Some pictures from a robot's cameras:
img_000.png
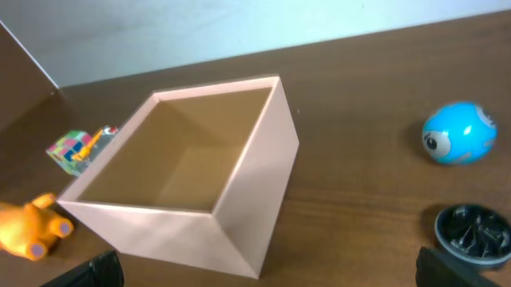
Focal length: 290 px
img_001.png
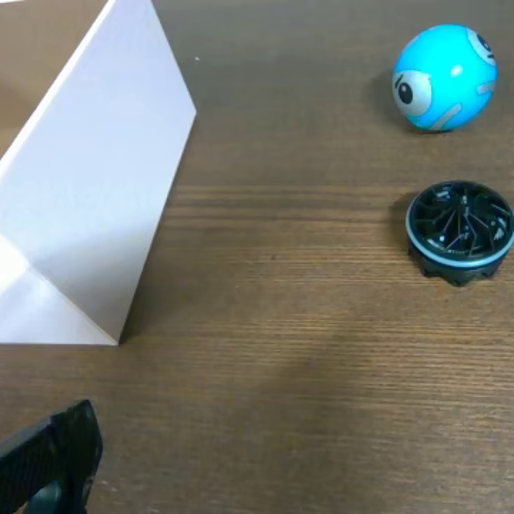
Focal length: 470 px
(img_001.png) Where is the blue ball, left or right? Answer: Right
